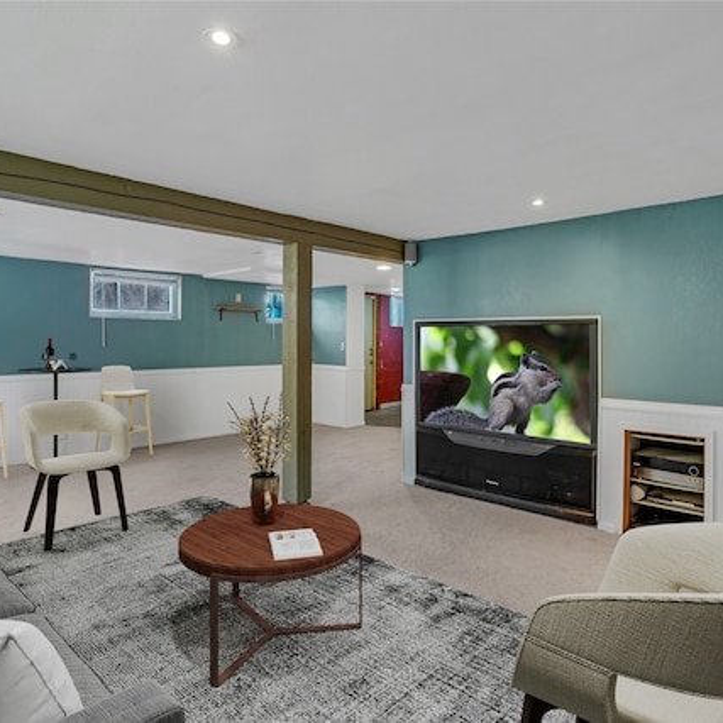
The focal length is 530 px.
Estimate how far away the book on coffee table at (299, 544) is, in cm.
223.0
